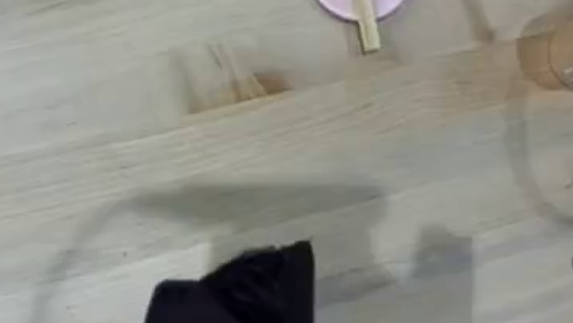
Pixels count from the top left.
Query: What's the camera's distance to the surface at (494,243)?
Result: 424mm
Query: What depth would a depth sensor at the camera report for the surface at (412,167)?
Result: 426mm
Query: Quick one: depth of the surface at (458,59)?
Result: 438mm
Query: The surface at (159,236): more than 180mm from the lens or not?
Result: Yes
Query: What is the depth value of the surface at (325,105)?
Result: 425mm
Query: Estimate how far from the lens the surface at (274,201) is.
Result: 414mm
